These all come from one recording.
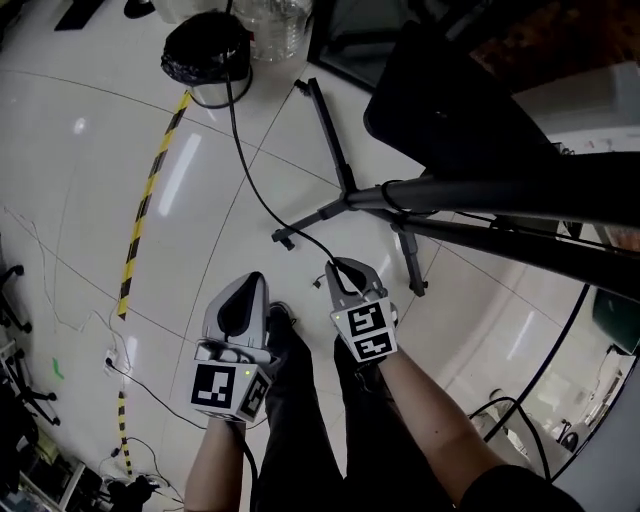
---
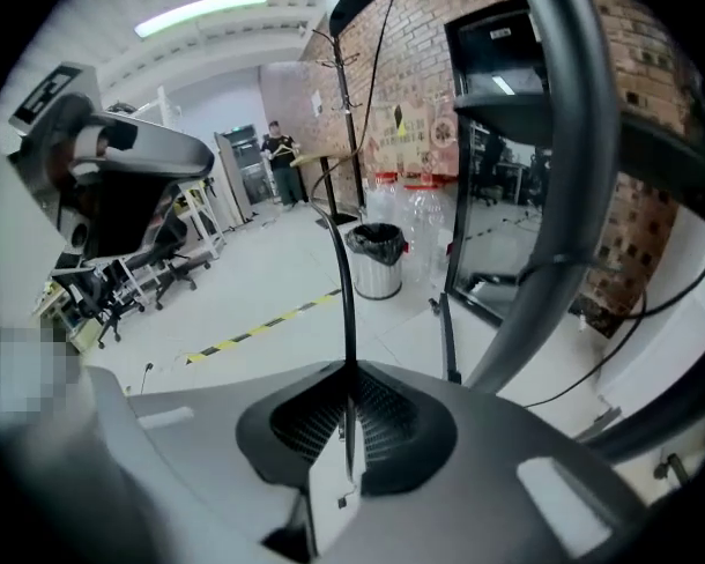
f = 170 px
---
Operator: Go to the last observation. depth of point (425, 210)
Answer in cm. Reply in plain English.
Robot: Point (425, 210) sits about 59.8 centimeters away.
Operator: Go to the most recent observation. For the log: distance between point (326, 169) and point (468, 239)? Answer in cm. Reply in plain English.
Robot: Looks like 155.4 centimeters.
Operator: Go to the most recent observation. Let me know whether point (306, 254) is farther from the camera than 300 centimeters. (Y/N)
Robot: N
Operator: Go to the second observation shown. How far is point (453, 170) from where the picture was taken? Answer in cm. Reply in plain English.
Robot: The camera is 45.9 centimeters from point (453, 170).
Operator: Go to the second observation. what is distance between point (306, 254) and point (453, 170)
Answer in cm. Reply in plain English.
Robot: Around 106.3 centimeters, point to point.
